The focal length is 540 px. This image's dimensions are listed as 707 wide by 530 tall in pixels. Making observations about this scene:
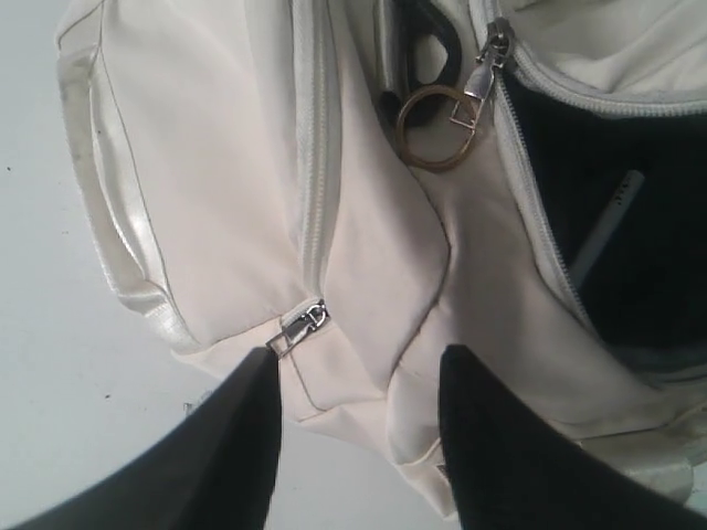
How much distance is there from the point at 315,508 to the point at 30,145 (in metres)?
0.281

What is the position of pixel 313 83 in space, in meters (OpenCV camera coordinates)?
(-0.012, -0.048, 0.168)

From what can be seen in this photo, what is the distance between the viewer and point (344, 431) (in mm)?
259

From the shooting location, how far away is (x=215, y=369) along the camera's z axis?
287mm

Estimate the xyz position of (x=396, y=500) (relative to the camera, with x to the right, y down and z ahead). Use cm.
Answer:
(2.4, 14.3, 30.1)

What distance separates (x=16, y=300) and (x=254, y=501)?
28.4 centimetres

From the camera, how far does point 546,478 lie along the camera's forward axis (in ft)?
0.228

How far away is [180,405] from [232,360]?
0.053m

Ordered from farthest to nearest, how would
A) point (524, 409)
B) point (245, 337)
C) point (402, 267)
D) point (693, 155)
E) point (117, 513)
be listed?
point (693, 155), point (245, 337), point (402, 267), point (524, 409), point (117, 513)

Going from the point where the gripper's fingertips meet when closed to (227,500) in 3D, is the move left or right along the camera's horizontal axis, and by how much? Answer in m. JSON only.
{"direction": "left", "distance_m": 0.019}

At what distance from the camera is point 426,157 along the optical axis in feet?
0.628

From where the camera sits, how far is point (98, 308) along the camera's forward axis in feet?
1.047

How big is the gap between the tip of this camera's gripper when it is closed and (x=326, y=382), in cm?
14.0

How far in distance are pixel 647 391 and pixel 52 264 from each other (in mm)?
312

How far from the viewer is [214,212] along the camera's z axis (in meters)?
0.272

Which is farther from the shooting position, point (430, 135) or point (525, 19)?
point (525, 19)

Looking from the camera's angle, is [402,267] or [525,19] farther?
[525,19]

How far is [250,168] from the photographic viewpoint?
0.857 ft

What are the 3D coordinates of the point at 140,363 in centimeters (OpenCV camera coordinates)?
(-12.0, 7.1, 31.0)

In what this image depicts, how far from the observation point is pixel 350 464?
0.305 metres

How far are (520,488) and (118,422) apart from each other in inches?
11.13

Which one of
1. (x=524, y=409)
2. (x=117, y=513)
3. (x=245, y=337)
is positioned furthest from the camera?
(x=245, y=337)

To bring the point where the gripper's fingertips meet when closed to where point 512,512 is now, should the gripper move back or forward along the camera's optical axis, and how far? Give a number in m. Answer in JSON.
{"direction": "back", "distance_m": 0.048}

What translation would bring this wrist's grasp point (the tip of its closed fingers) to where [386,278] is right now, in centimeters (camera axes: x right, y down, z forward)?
(0.9, -2.0, 4.8)

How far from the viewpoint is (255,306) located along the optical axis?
0.272 meters

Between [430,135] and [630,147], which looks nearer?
[430,135]

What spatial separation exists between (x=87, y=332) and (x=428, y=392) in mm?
219
